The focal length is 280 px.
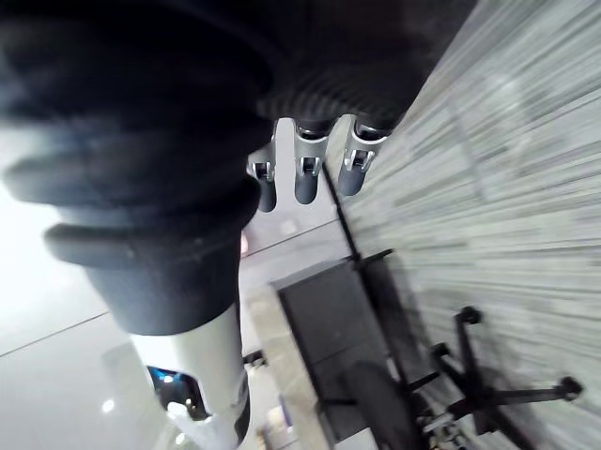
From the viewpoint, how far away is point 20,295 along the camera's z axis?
4.046 ft

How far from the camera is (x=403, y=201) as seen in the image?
3.905ft

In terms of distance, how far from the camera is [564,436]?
2.582ft

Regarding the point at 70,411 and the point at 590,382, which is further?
the point at 70,411

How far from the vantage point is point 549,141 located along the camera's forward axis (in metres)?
0.625

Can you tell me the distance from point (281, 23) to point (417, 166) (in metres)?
1.130

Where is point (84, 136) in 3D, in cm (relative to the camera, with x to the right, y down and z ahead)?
(-2.8, -1.3, 3.7)

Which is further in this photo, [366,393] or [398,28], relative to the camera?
[366,393]

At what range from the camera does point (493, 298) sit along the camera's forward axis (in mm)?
893

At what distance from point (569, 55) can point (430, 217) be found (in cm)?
60.3

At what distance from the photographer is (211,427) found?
0.076 meters

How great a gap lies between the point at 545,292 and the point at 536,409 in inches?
16.10

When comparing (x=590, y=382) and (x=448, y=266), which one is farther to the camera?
(x=448, y=266)

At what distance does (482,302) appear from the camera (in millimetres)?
937

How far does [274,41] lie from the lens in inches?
1.88

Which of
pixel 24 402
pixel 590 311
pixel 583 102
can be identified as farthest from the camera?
pixel 24 402

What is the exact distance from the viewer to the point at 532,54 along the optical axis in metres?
0.590

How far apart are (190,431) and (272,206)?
0.422 feet

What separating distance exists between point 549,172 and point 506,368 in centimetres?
65.4

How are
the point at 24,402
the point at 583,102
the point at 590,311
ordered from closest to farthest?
1. the point at 583,102
2. the point at 590,311
3. the point at 24,402

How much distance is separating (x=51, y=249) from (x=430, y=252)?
1.210 meters

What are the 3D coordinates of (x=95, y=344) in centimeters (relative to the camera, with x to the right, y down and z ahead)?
(-90.4, 49.6, 128.0)

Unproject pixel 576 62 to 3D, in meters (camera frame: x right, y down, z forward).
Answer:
(0.537, -0.331, 0.521)
